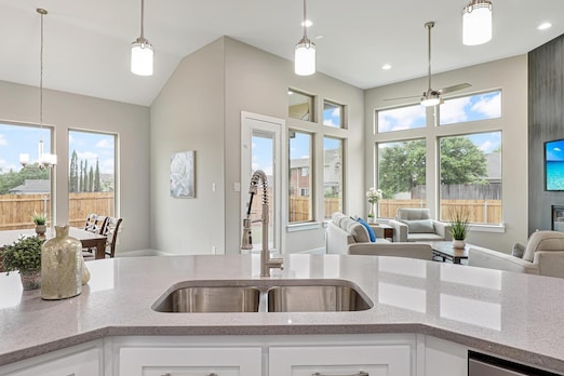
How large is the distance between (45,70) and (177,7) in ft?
8.10

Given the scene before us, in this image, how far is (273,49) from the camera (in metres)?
5.63

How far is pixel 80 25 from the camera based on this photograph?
186 inches

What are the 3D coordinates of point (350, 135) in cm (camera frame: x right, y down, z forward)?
(146, -112, 761)

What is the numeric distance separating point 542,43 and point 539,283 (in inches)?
227

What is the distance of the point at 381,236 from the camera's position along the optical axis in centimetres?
592

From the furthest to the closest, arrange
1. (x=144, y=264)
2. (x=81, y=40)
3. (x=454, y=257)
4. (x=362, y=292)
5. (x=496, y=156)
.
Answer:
1. (x=496, y=156)
2. (x=81, y=40)
3. (x=454, y=257)
4. (x=144, y=264)
5. (x=362, y=292)

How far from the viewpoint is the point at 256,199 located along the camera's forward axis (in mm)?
5469

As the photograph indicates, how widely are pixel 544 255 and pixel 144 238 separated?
19.6ft

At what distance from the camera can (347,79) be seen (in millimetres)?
7309

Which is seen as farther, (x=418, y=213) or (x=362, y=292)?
(x=418, y=213)

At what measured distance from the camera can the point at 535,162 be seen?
5790 millimetres

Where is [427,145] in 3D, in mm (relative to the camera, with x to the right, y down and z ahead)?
(2902, -849, 7140)

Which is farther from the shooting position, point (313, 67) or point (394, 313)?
point (313, 67)

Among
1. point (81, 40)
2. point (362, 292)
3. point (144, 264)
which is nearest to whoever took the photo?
point (362, 292)

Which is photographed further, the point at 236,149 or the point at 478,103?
the point at 478,103

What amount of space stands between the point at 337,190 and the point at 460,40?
340 centimetres

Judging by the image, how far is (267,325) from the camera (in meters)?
0.97

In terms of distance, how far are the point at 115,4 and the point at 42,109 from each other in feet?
7.84

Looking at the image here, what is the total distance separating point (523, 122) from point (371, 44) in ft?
9.65

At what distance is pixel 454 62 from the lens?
6423 mm

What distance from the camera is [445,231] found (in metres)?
6.27

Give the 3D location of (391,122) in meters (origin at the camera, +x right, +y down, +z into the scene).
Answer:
(2.38, -1.42, 7.76)
